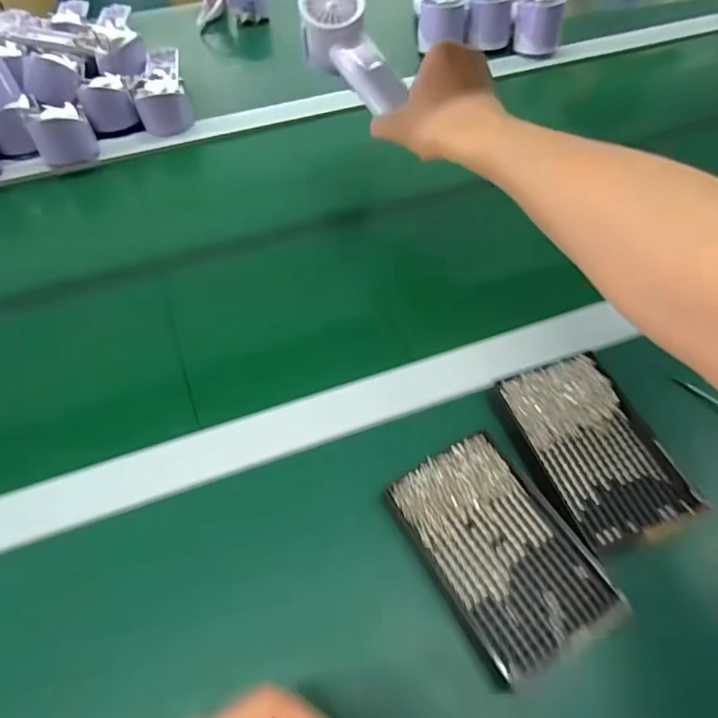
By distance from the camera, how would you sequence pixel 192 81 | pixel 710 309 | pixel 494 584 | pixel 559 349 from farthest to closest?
pixel 192 81 > pixel 559 349 > pixel 494 584 > pixel 710 309

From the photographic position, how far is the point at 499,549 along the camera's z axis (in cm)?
32.5

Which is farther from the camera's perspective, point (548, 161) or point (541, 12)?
point (541, 12)

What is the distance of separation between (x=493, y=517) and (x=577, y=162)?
240mm

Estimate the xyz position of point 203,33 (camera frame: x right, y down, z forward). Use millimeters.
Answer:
(-256, -537, 836)

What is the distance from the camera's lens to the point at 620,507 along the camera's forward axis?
339 millimetres

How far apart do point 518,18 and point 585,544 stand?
0.73 meters

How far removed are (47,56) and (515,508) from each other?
2.374ft

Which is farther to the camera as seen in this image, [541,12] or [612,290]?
[541,12]

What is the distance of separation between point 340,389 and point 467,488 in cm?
14.5

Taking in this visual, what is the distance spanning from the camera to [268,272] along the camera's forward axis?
1.931 feet

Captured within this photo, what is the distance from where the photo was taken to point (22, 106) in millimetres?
582

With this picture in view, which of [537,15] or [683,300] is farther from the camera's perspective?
[537,15]

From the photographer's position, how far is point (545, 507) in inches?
13.44

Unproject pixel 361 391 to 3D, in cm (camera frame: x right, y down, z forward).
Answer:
(0.2, 2.8, 43.4)

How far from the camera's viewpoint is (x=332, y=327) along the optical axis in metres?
0.61

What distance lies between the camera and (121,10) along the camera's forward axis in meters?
0.81

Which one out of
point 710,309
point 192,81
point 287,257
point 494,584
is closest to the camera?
point 710,309

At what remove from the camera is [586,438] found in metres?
0.37

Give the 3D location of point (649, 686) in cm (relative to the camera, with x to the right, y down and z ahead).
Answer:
(17.4, 19.6, 30.2)

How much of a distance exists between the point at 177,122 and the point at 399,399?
1.548 ft

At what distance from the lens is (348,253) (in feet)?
2.01

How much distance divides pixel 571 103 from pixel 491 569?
1.30 m
